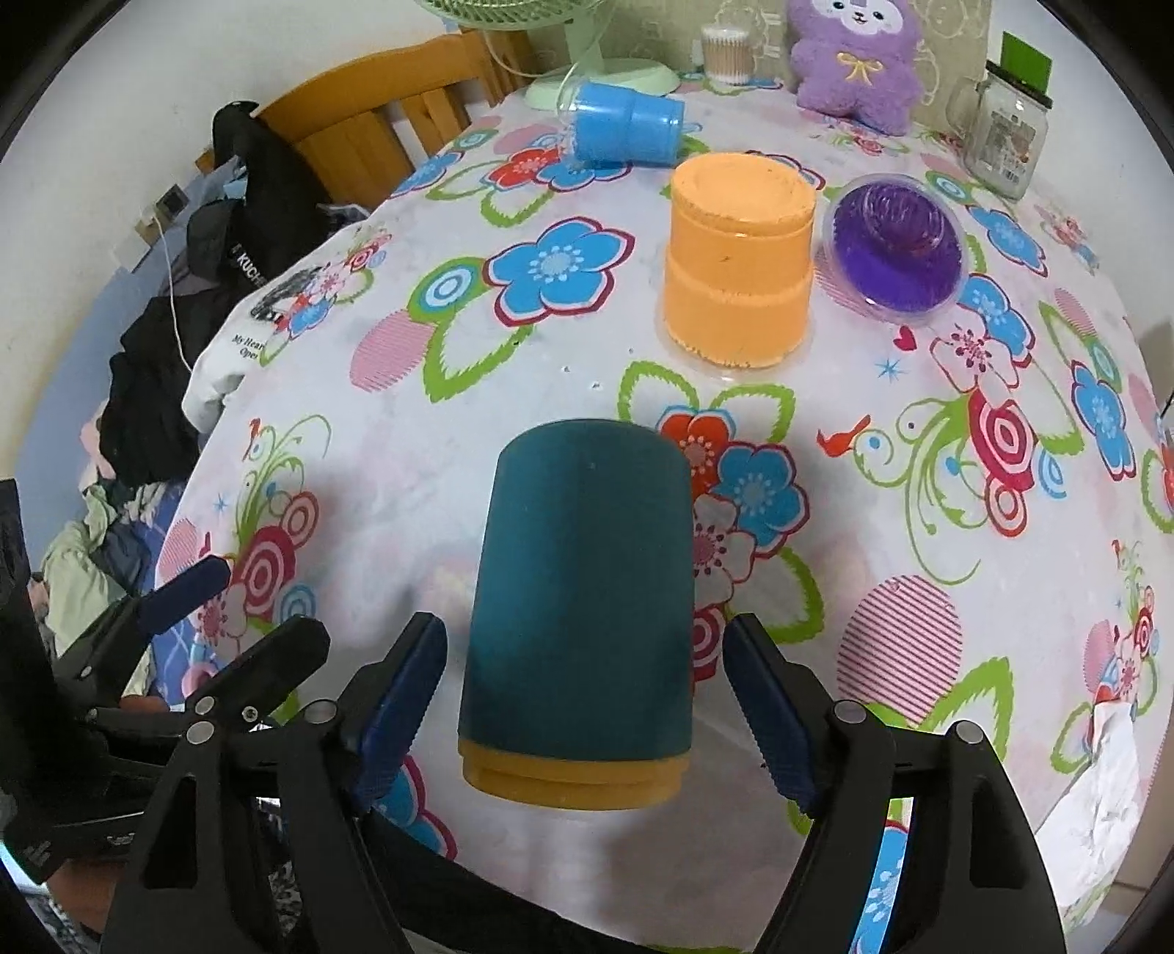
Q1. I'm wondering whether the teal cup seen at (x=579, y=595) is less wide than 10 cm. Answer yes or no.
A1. yes

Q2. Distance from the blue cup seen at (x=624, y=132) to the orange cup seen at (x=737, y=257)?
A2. 19.0 cm

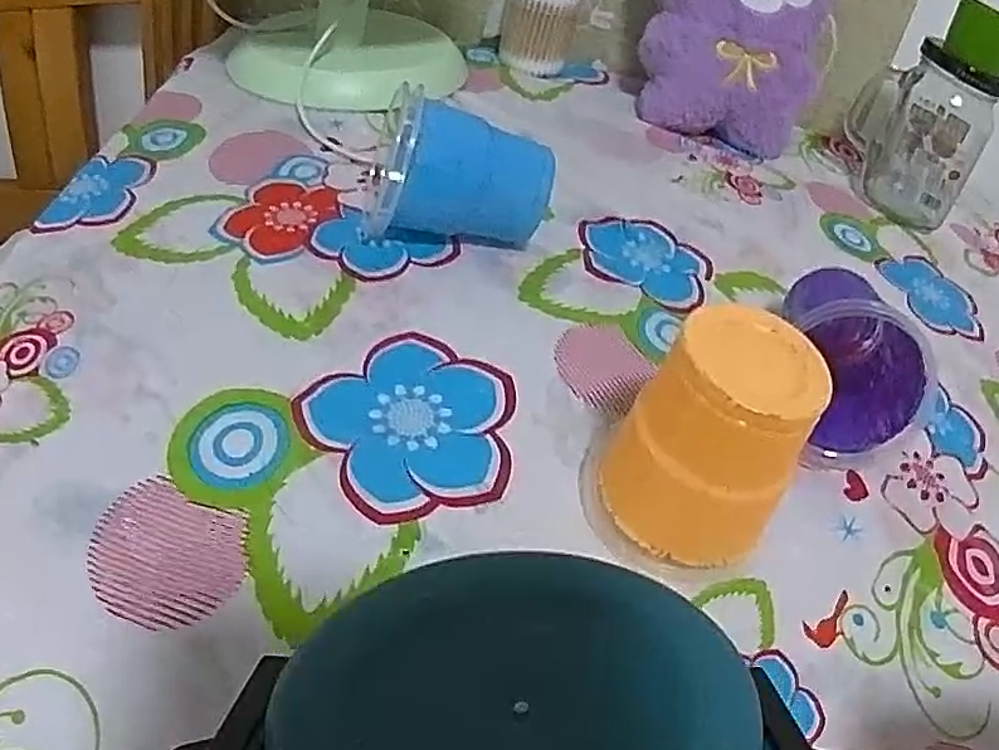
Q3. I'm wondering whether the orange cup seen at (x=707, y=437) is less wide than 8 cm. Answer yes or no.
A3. yes

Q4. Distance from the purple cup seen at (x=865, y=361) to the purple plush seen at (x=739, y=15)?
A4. 29.7 cm

